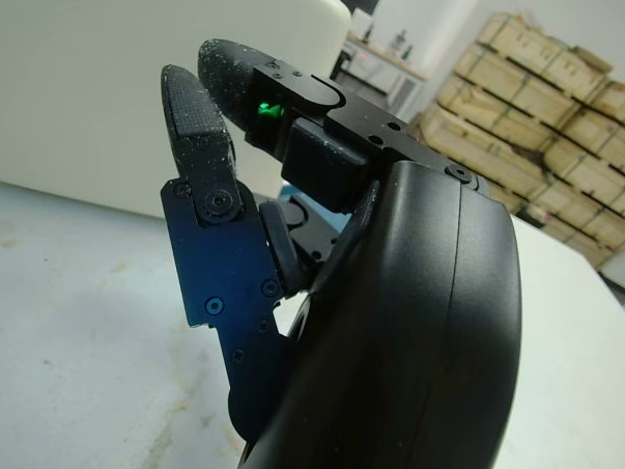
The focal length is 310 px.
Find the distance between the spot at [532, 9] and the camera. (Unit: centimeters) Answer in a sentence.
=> Its depth is about 255.9 centimeters.
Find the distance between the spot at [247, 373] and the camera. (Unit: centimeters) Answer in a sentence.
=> Its depth is about 7.7 centimeters.
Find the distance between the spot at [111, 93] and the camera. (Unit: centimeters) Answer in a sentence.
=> Its depth is about 16.2 centimeters.
